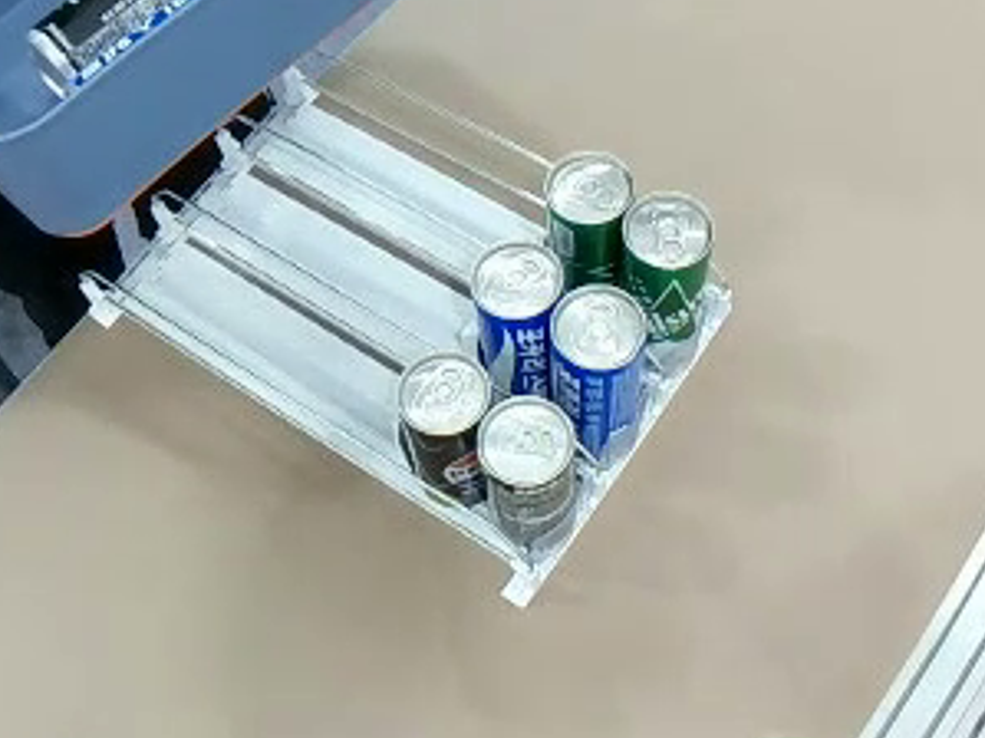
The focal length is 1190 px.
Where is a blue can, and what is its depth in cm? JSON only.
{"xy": [597, 327], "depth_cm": 62.6}
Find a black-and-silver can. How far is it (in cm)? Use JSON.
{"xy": [525, 443], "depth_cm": 62.3}
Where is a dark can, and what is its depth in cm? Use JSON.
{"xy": [443, 397], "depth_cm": 64.1}
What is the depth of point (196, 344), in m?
0.81
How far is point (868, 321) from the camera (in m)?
0.77
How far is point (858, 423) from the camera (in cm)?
73.7
